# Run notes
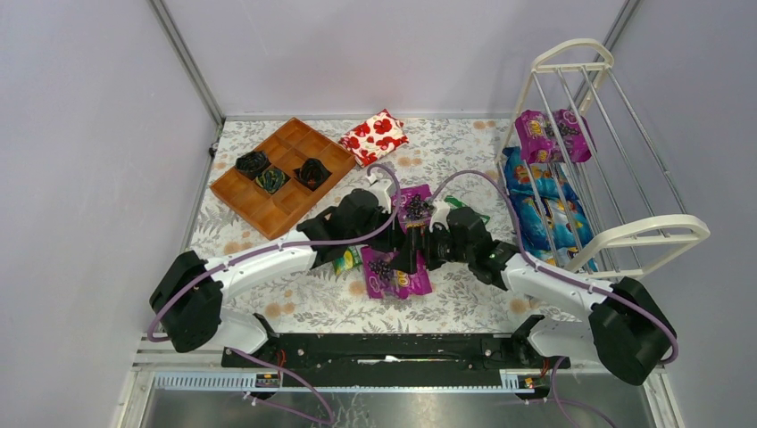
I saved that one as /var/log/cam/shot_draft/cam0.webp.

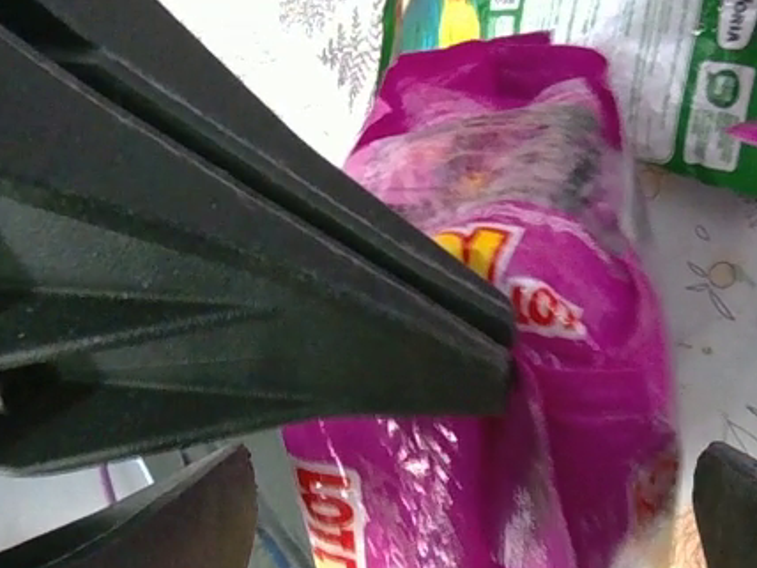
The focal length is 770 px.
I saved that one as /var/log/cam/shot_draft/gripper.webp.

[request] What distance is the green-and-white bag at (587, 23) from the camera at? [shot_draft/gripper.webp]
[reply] 22.7 centimetres
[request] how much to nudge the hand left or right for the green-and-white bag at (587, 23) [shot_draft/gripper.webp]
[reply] Right 3.4 centimetres
